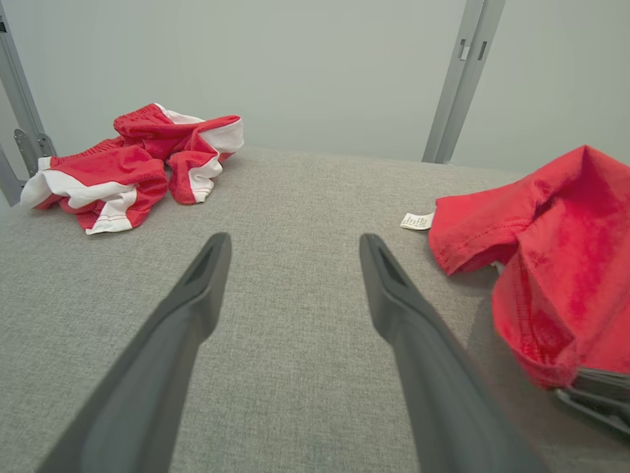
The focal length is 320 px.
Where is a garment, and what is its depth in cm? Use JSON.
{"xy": [105, 184], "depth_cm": 27.2}
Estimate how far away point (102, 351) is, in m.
0.189
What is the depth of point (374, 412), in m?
0.173
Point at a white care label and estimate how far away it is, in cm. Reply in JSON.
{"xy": [418, 222], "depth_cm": 30.4}
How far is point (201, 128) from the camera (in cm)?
32.1
